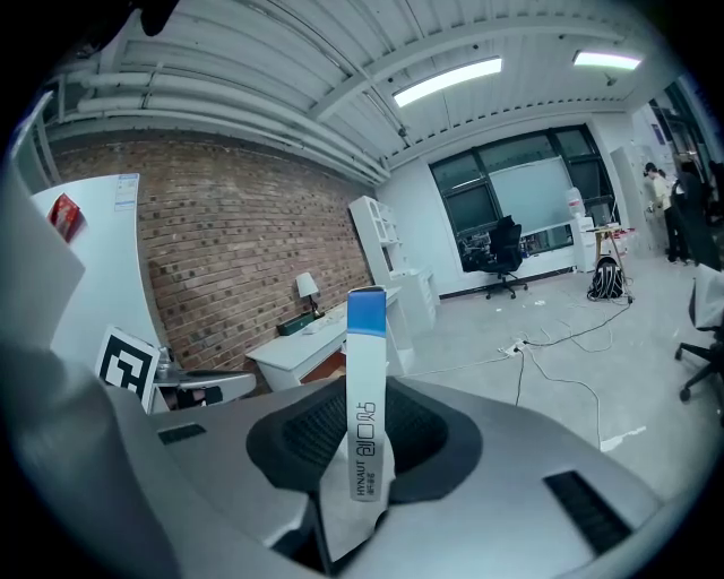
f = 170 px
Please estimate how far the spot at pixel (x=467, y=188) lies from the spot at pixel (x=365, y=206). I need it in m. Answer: 2.24
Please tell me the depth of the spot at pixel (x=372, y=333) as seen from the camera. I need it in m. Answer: 0.10
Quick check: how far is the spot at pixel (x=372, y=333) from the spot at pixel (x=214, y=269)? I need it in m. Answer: 1.28
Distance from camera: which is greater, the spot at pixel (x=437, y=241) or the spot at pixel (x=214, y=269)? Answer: spot at pixel (x=437, y=241)
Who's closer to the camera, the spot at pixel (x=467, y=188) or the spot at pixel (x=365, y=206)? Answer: spot at pixel (x=365, y=206)
